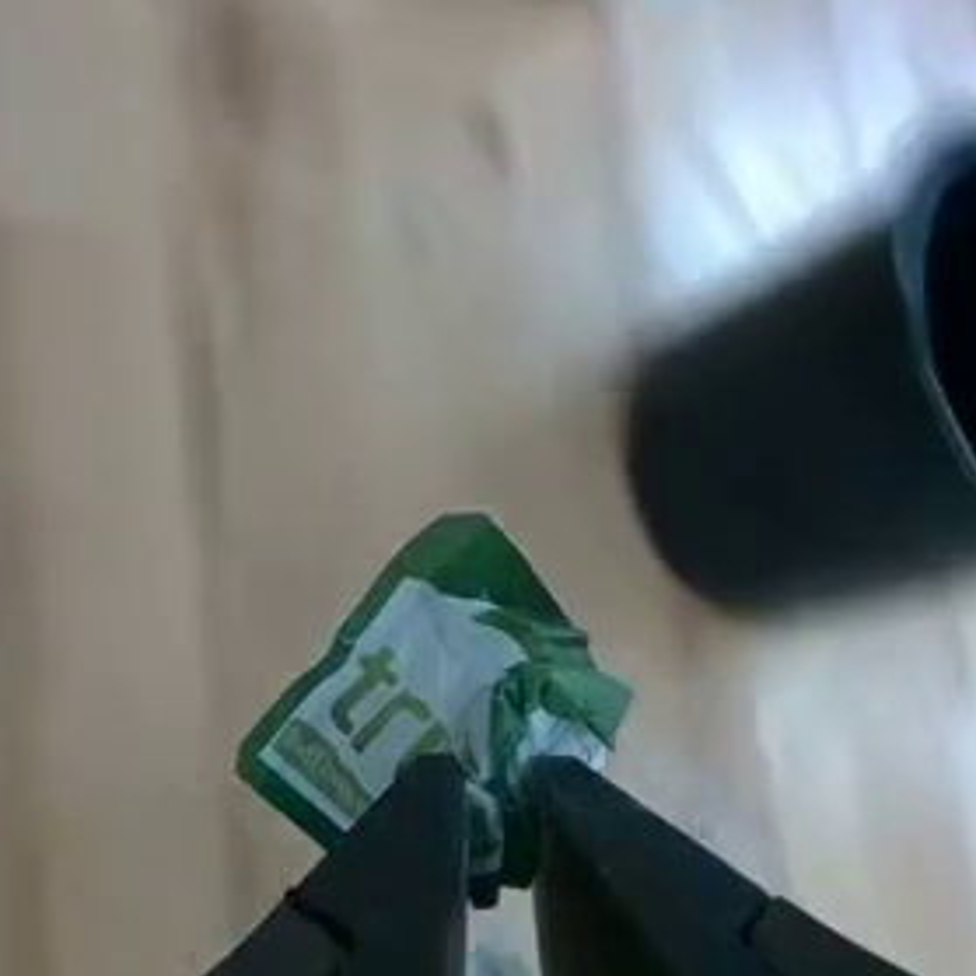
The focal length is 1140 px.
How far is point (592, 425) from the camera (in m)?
0.285
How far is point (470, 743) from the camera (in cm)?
11.0
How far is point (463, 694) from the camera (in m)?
0.112
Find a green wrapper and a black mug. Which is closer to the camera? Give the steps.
Green wrapper: at (463, 676), depth ≈ 11.3 cm
Black mug: at (914, 421), depth ≈ 21.2 cm
Compare the depths: 11.3 < 21.2
Closer to the camera: green wrapper
